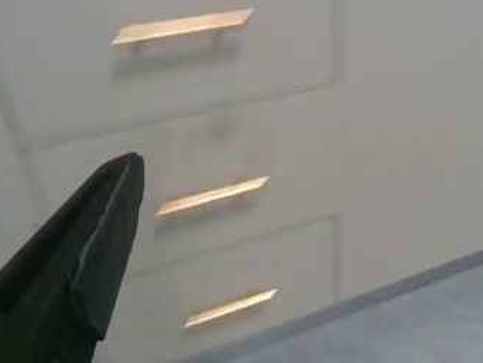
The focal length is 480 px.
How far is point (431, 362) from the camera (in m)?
0.863
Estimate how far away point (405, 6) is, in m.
0.650
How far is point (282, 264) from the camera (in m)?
0.793
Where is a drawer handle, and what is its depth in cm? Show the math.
Pixel: (221, 21)
Edges: (117, 36), (249, 17)
Apparent span = √((249 − 117)² + (36 − 17)²) = 133 px
Physical span ≈ 15.3 cm
Distance = focal length × physical span / apparent span = 480 × 15.3 / 133 = 55.2 cm
